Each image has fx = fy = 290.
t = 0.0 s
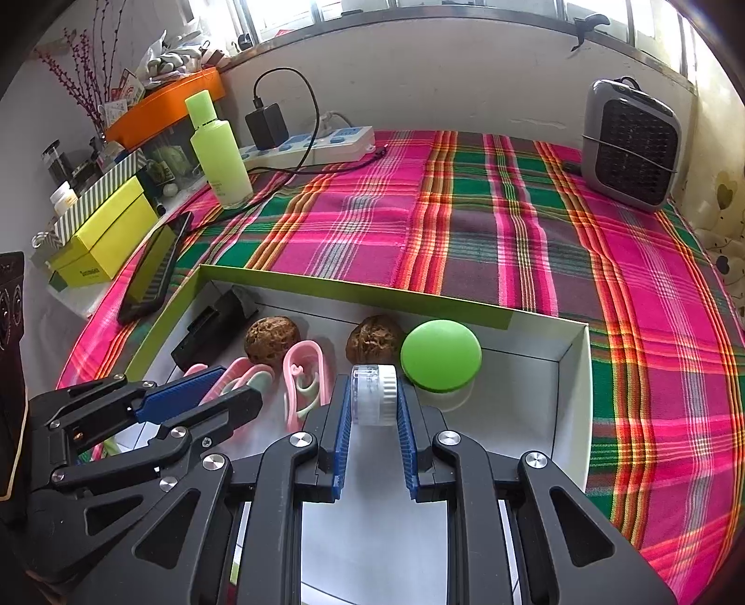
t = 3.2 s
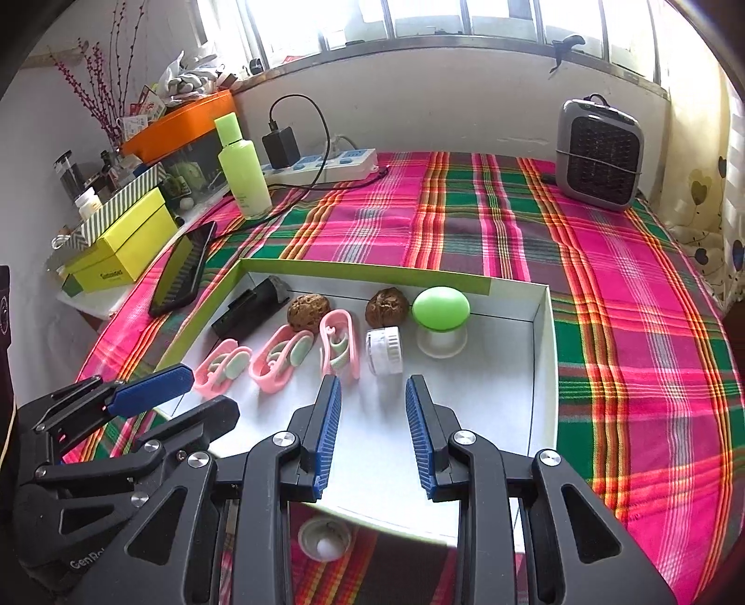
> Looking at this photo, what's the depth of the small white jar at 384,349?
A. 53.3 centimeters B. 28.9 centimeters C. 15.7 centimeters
C
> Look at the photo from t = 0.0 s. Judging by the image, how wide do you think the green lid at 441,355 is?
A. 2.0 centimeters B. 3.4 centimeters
B
